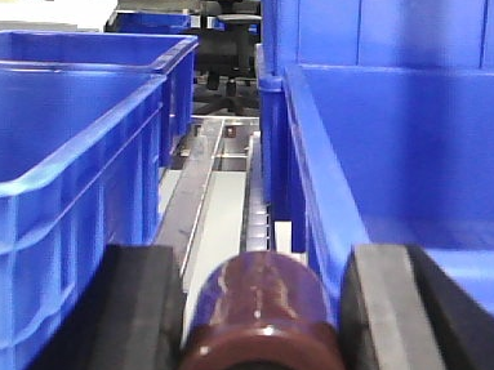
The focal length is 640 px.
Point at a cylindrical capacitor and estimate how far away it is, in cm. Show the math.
Pixel: (261, 362)
Edges: (185, 348), (337, 348)
Size in the image = 337 − 185 = 152 px
Actual size ≈ 2.3 cm
Distance = focal length × actual size ÷ size in the image = 640 × 2.3 ÷ 152 = 9.7 cm
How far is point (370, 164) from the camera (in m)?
0.677
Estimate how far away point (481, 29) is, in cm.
68.7
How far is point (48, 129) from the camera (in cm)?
68.5
